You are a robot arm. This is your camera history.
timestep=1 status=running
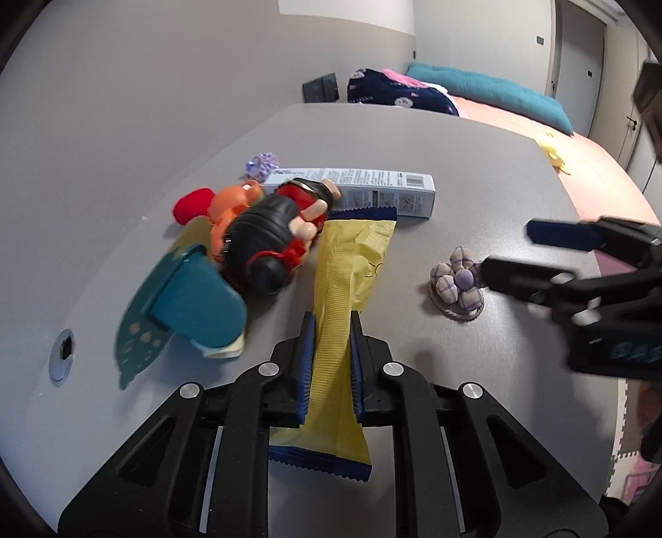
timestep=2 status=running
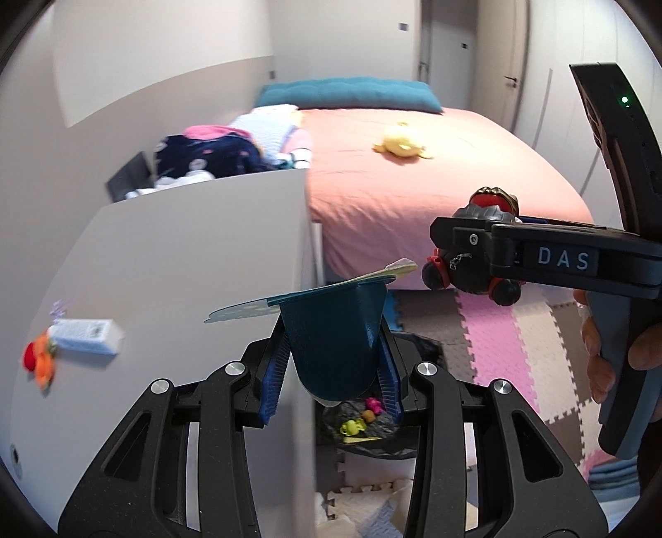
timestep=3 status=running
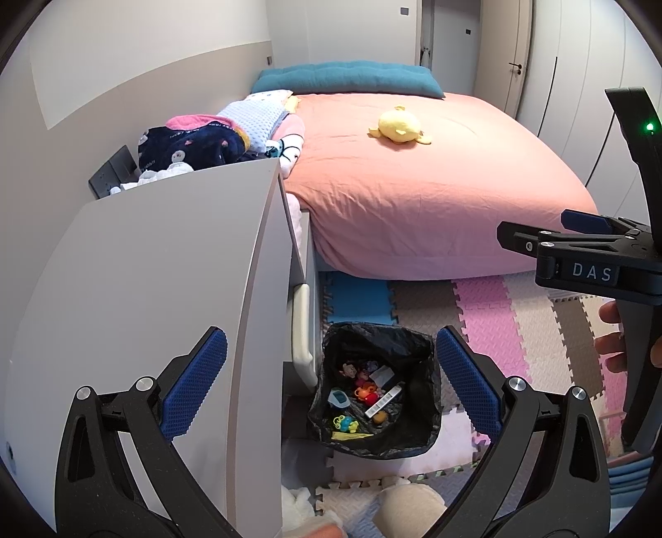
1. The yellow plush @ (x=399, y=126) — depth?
Approximately 0.908 m
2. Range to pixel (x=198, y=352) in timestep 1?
Approximately 0.141 m
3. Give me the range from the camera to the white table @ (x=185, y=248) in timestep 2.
Approximately 0.282 m
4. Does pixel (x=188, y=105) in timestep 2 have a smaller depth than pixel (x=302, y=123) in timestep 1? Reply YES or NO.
NO
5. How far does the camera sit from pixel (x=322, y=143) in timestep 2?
Approximately 1.131 m
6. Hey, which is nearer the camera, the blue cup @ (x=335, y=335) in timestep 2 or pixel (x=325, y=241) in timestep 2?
The blue cup @ (x=335, y=335) in timestep 2
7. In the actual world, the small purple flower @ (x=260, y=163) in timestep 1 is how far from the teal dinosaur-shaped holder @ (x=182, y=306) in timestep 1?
Approximately 0.200 m
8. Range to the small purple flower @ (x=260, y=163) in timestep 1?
Approximately 0.259 m
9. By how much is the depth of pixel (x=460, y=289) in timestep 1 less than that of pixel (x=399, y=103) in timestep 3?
1.212 m
